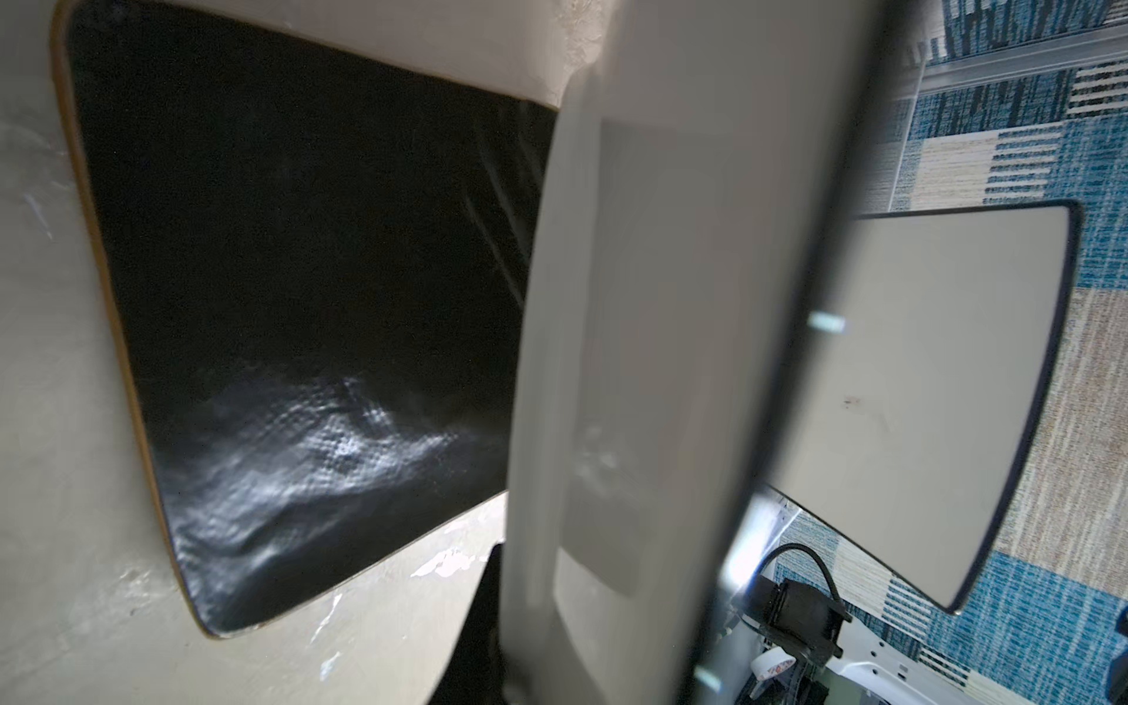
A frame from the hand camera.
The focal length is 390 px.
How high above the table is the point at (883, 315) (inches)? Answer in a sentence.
Measured up from the table, the point at (883, 315) is at 5.8 in.

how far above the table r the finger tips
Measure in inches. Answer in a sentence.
The fingertips are 5.0 in off the table.

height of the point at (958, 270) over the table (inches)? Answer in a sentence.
Measured up from the table, the point at (958, 270) is at 7.0 in.

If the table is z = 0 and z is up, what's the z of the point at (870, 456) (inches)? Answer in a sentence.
The point at (870, 456) is 6.3 in above the table.

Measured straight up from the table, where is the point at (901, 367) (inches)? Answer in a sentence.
Relative to the table, the height of the point at (901, 367) is 6.4 in.

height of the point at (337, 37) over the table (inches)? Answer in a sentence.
The point at (337, 37) is 0.0 in above the table.

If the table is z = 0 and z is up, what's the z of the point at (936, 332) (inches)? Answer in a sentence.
Measured up from the table, the point at (936, 332) is at 6.9 in.

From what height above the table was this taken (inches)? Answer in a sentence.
The camera is 7.2 in above the table.

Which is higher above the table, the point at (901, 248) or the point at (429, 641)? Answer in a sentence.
The one that's higher is the point at (901, 248).

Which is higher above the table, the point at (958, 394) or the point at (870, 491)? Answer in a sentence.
Of the point at (958, 394) and the point at (870, 491), the point at (958, 394) is higher.

